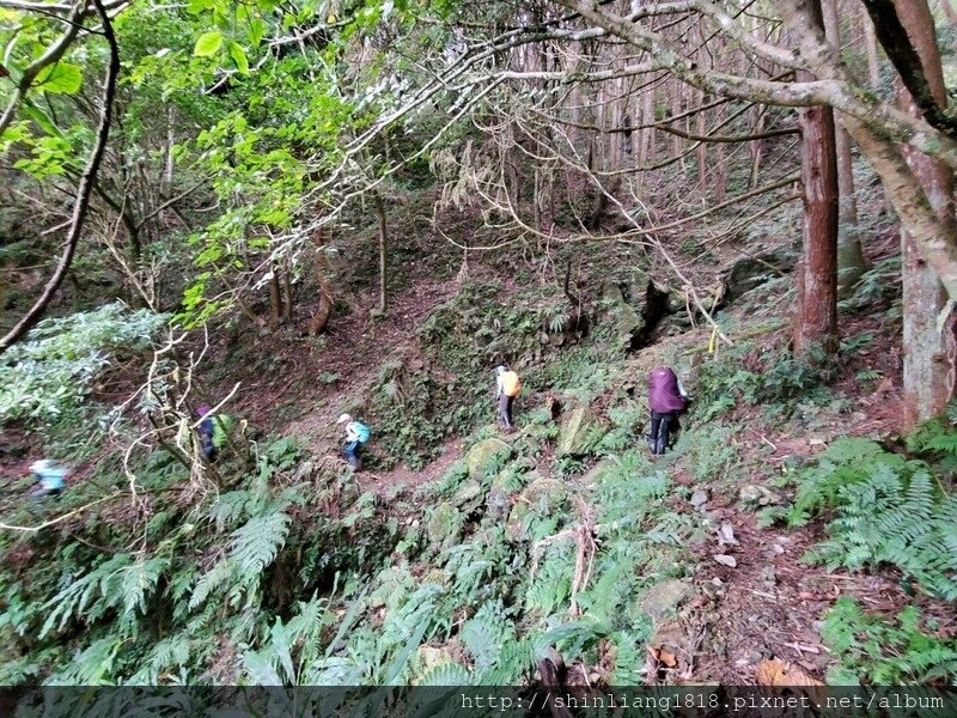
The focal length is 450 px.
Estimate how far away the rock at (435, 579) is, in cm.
532.4
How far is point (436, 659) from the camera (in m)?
3.877
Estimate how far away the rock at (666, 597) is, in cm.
321.5
